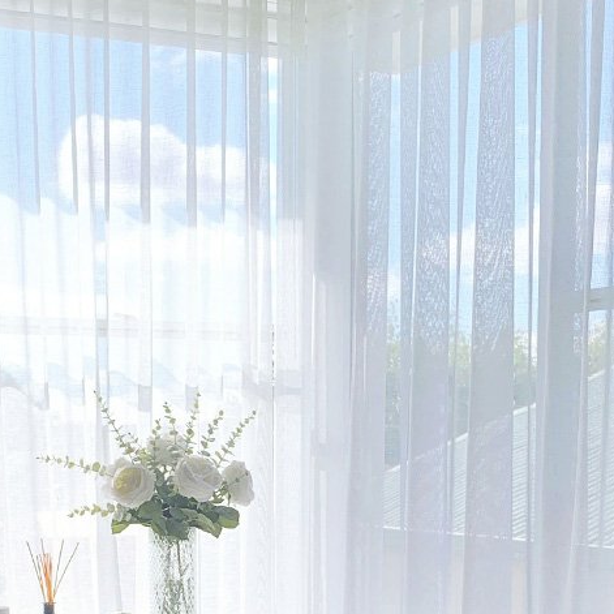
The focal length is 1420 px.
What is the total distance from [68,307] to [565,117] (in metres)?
1.32

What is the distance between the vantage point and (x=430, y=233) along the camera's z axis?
3330 mm

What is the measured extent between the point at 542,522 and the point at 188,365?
44.6 inches

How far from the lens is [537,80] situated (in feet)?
10.2

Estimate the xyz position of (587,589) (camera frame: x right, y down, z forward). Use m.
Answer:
(0.56, 0.57, 2.85)

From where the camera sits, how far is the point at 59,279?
354 cm

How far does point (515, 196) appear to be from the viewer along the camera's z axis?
315cm

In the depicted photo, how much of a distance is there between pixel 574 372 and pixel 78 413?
4.22 feet

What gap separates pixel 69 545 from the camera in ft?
11.5

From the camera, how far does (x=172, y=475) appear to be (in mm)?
3360

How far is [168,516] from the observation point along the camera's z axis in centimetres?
335

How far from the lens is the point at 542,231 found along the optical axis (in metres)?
3.01

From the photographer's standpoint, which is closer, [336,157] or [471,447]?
[471,447]

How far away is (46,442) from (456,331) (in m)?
1.05

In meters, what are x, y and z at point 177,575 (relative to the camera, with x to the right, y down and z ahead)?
(-0.32, 0.66, 3.42)

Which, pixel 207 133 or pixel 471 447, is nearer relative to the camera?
pixel 471 447

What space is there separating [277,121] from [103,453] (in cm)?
103

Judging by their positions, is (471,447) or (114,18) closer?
(471,447)

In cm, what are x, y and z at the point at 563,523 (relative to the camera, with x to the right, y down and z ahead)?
(53, 45, 294)

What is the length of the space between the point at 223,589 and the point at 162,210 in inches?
40.4

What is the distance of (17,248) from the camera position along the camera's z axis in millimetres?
3481
